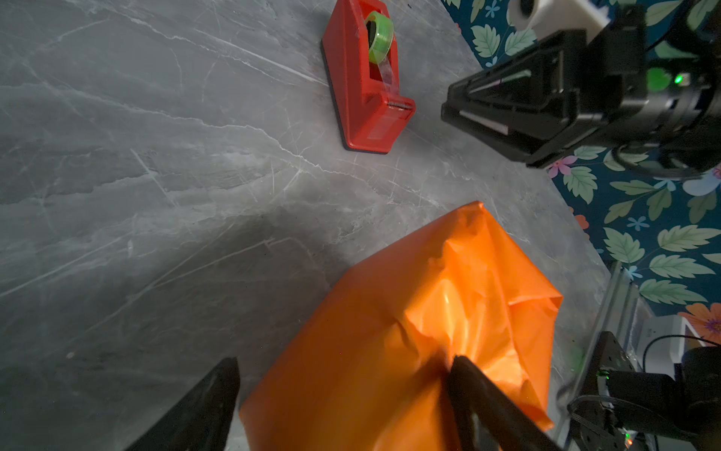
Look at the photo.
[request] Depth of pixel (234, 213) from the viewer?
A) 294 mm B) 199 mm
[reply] B)
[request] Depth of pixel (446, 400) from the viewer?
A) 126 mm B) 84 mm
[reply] B)
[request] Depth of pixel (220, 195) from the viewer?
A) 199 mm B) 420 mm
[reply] A)
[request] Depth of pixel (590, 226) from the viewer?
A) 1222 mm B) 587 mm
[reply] B)
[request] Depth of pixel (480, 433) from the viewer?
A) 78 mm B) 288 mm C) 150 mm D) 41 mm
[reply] A)
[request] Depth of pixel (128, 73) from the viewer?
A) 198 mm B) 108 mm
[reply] A)
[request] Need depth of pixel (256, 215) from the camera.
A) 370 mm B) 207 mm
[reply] B)
